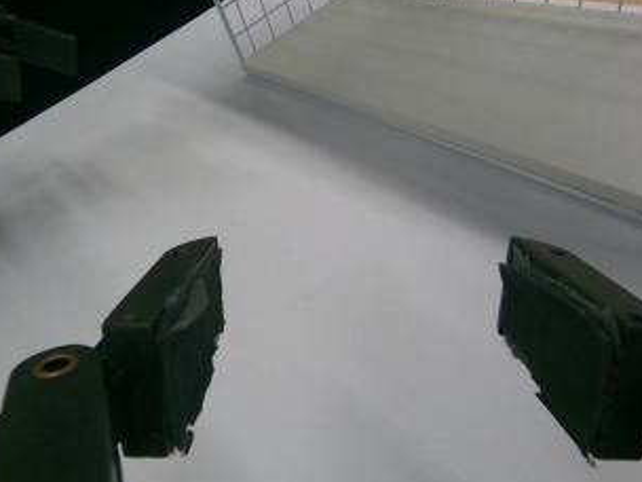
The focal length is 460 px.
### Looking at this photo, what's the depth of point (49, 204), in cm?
The camera's distance to point (49, 204) comes out to 38.0 cm.

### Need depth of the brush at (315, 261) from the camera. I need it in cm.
I don't see a brush.

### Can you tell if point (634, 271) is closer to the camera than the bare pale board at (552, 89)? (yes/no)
Yes.

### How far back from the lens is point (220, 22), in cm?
Along the camera's viewing axis, point (220, 22) is 53.5 cm out.

